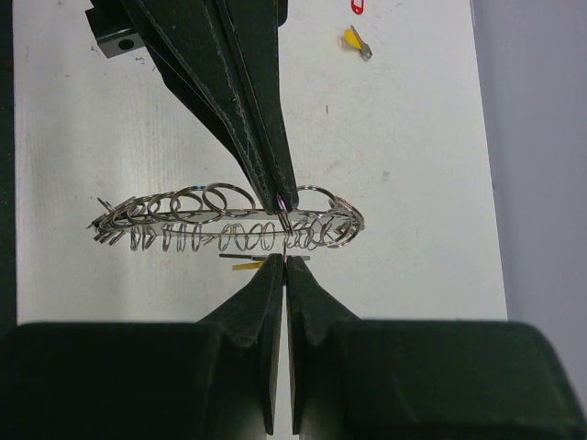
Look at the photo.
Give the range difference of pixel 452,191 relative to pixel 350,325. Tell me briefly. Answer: 558 mm, approximately.
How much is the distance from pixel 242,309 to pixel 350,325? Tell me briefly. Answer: roughly 57 mm
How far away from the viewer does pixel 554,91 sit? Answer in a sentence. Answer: The depth is 569 mm.
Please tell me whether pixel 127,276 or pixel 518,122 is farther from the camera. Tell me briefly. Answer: Looks like pixel 518,122.
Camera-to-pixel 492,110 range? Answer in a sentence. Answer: Pixel 492,110 sits about 660 mm away.
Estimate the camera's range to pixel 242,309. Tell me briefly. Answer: About 88 mm.
